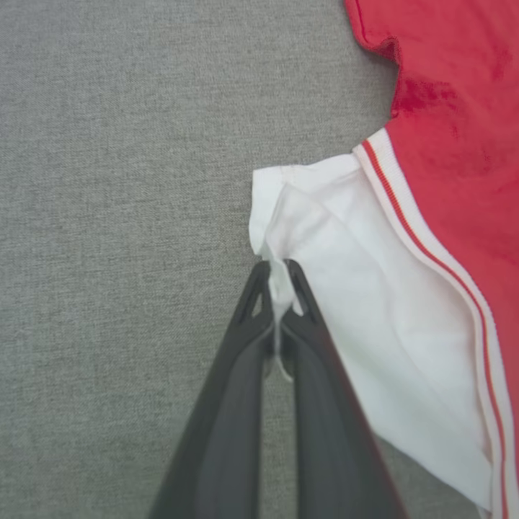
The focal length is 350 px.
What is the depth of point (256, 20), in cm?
17.7
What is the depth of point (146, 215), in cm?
14.8
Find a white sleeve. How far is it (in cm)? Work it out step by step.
Pixel: (393, 318)
Edge pixels: (285, 166), (491, 473)
Size in the image = √((491 − 285)² + (473 − 166)²) = 370 px
Actual size ≈ 14.6 cm
Depth = focal length × actual size ÷ size in the image = 350 × 14.6 ÷ 370 = 13.8 cm
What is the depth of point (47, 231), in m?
0.144
